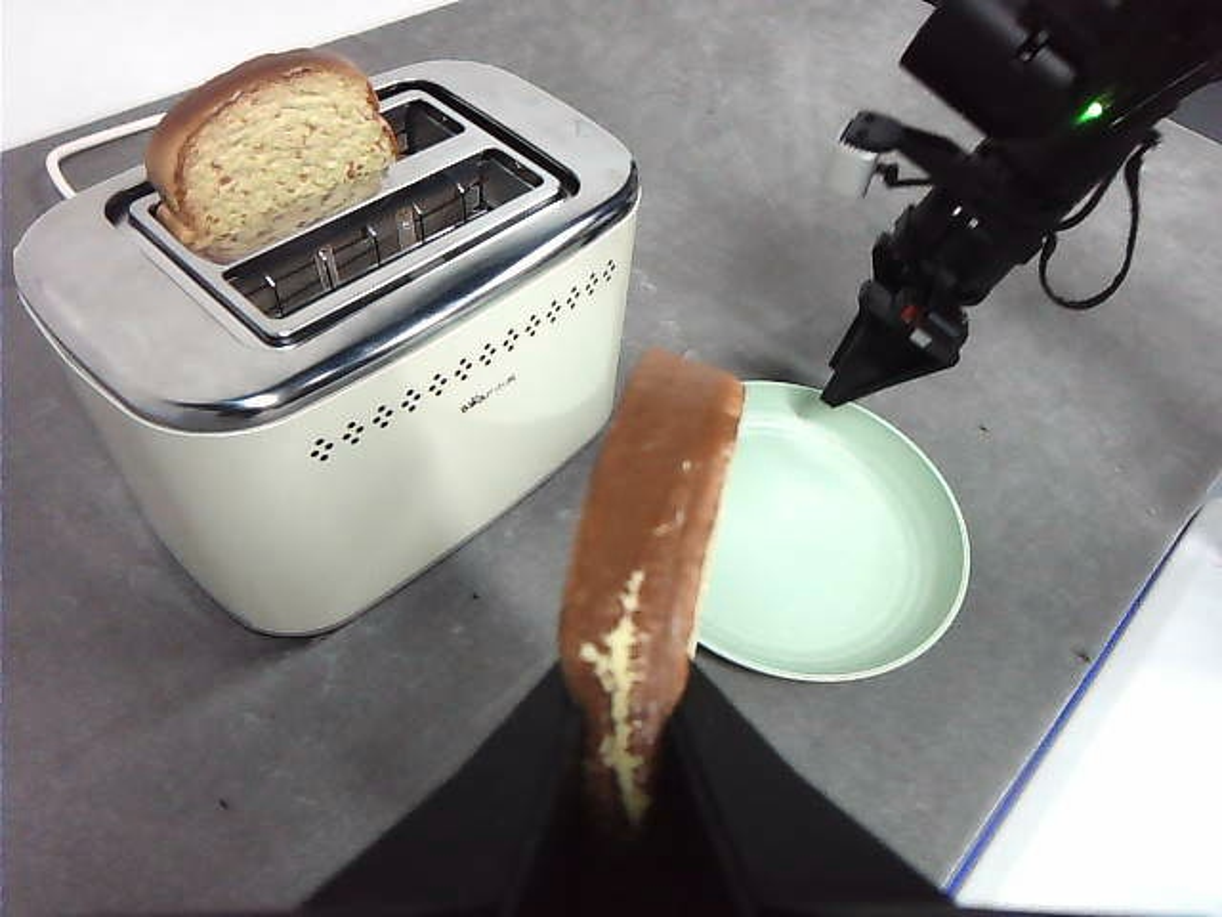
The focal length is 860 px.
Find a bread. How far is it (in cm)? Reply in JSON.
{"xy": [640, 554], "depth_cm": 9.2}
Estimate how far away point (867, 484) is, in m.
0.539
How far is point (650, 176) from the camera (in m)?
0.731
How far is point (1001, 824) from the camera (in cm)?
41.8
